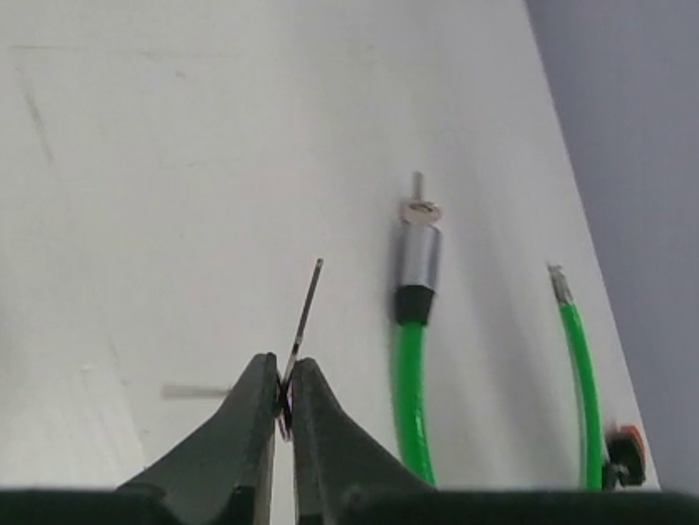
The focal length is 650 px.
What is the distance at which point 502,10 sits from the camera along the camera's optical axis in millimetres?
606

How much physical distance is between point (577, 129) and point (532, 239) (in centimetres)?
24.4

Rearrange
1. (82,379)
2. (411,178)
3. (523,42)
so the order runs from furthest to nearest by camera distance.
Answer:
1. (523,42)
2. (411,178)
3. (82,379)

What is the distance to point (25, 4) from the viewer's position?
0.22 metres

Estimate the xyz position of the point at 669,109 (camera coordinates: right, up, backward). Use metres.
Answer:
(0.323, 0.154, -0.688)

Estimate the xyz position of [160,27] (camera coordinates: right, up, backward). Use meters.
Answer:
(-0.078, 0.097, -0.267)

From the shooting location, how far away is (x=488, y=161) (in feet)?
1.67

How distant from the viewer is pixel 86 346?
21.0 cm

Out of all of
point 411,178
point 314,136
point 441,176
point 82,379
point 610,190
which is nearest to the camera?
point 82,379

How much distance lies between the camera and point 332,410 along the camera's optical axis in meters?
0.11

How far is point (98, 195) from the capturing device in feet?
0.74

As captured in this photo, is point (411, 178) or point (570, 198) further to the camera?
point (570, 198)

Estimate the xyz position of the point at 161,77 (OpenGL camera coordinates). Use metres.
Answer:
(-0.076, 0.075, -0.262)

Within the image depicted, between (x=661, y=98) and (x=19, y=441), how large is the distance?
68.8 centimetres

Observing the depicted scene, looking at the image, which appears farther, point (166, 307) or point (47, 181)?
point (166, 307)

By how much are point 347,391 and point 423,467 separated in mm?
63

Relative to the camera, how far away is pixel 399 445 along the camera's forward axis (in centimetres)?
34.0

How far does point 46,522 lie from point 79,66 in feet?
0.76

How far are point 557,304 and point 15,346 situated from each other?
1.526 ft

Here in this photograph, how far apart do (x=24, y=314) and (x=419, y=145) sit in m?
0.29

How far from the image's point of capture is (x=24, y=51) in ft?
0.70

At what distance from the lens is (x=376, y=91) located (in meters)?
0.40
